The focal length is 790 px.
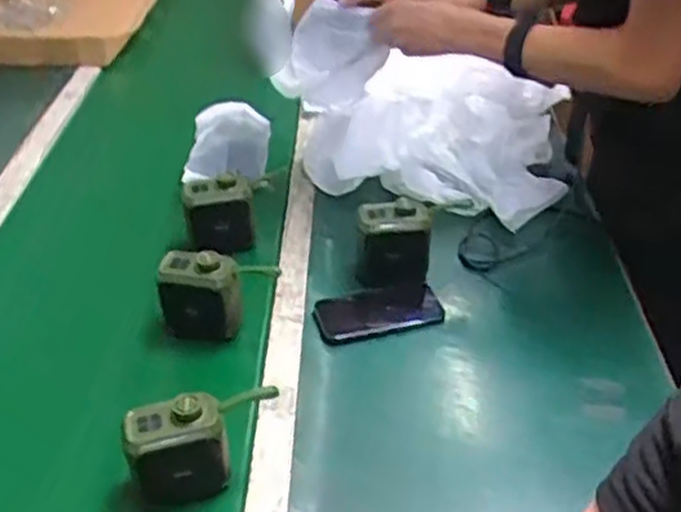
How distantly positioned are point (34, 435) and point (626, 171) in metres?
0.876

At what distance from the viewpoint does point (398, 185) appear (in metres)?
1.125

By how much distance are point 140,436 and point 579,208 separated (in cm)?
69.3

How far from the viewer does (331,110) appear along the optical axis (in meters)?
1.100

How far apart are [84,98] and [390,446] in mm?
985

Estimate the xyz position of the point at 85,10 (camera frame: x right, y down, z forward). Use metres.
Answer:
(-0.529, -0.509, 1.648)

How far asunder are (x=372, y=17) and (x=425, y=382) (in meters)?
0.472

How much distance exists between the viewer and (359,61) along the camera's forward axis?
1160 millimetres

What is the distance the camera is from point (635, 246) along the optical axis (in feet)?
3.392

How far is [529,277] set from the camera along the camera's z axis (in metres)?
1.004

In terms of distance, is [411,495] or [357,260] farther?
[357,260]

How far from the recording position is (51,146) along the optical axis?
4.217ft

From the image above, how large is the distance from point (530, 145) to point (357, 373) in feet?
1.687

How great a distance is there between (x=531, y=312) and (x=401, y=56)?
0.389 metres

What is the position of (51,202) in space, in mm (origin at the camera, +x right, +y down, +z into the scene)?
(-457, -85, 1248)

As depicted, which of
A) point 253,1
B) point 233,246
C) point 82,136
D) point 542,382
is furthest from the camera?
point 253,1

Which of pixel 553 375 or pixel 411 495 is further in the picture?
pixel 553 375

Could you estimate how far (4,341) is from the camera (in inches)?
43.65

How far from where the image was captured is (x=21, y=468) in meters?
1.029

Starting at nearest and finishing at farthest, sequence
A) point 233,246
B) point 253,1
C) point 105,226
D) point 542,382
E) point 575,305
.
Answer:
point 542,382 < point 575,305 < point 233,246 < point 105,226 < point 253,1

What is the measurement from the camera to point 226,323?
92.3cm

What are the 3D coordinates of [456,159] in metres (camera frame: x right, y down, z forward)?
(0.165, -0.137, 1.124)
